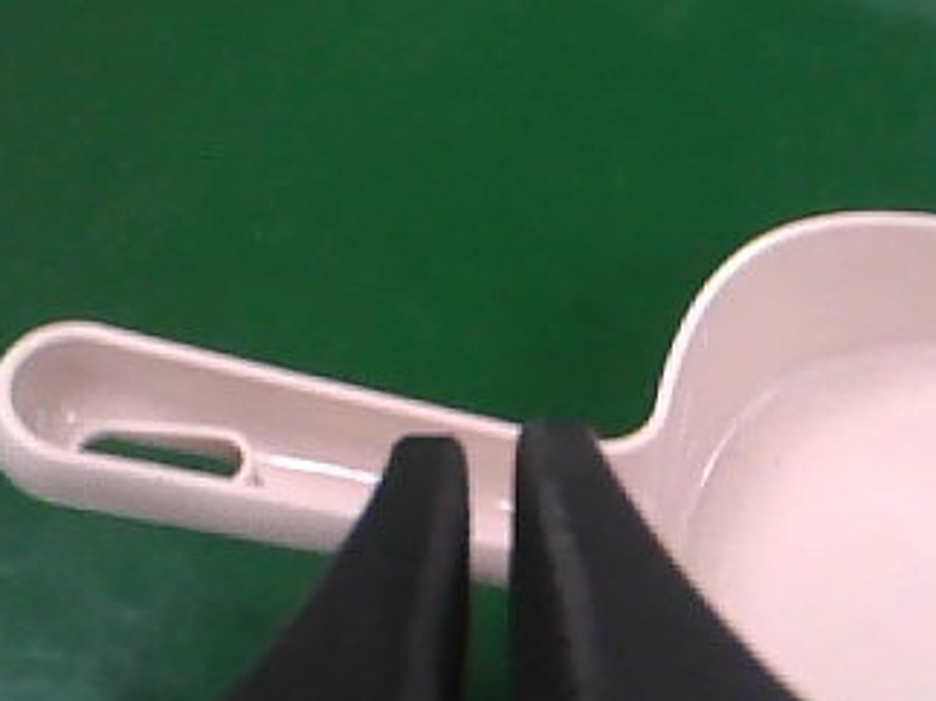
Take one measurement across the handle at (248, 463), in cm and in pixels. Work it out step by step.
Physical size: about 3.0 cm
Edge pixels: (236, 534), (267, 366)
Size in pixels = sqrt((267 - 236)^2 + (534 - 366)^2) = 171 px
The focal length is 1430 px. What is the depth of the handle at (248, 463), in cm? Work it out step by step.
Distance = focal length * physical size / size in pixels = 1430 * 3.0 / 171 = 25.1 cm
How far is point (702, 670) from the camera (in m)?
0.080
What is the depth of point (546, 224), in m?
0.424
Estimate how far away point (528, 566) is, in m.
0.103
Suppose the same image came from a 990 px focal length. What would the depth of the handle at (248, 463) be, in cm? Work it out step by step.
Distance = focal length * physical size / size in pixels = 990 * 3.0 / 171 = 17.4 cm
